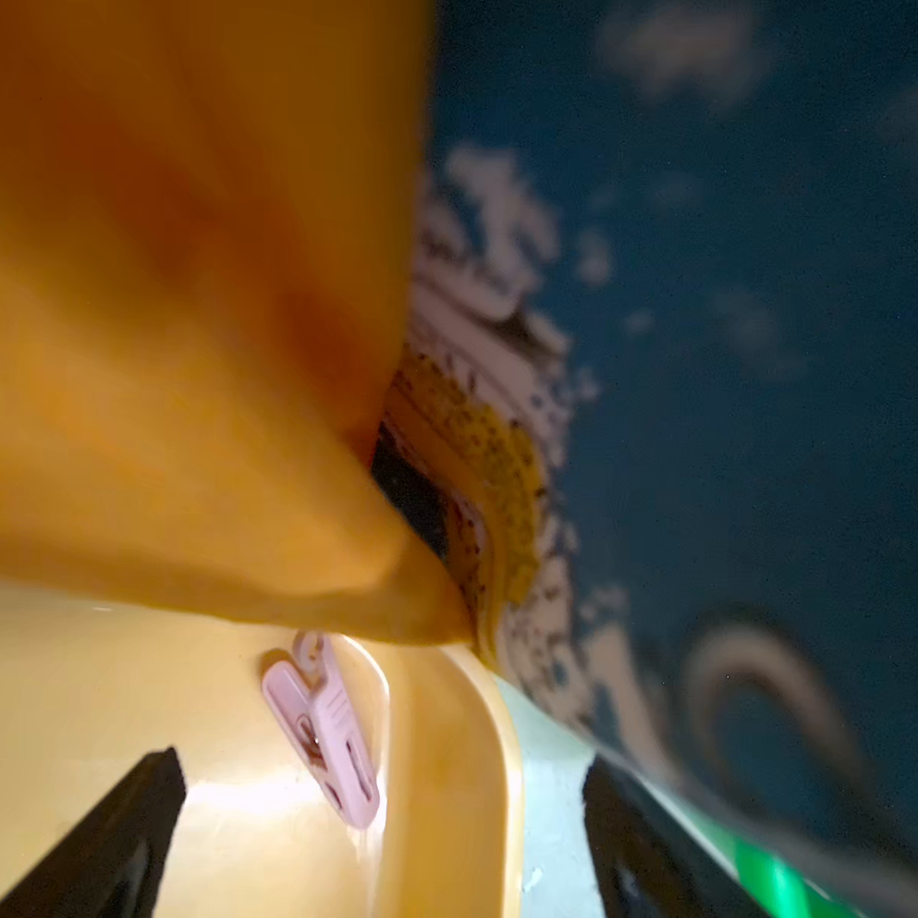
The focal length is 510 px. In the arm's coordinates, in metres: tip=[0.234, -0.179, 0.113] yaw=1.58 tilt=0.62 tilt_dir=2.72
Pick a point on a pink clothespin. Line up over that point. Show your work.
Pink clothespin: at (323, 735)
Spot straight below the gripper: (314, 623)
Error right in the image: about 0.003 m
Error up in the image: about -0.034 m
Image right, in the arm's axes = (cos(yaw), sin(yaw)) = (cos(1.58), sin(1.58)) = (-0.009, 1.000)
Image up, in the arm's axes = (-sin(yaw), cos(yaw)) = (-1.000, -0.009)
Move = error right * image right + error up * image up = 0.003 * (-0.009, 1.000) + (-0.034) * (-1.000, -0.009) = (0.034, 0.003) m
New position = tip + move = (0.234, -0.179) + (0.034, 0.003) = (0.268, -0.176) m
Length of the move = sqrt(0.034^2 + 0.003^2) = 0.034 m
Lined up before the move (within 0.02 m)? 0.034 >= 0.02, so no
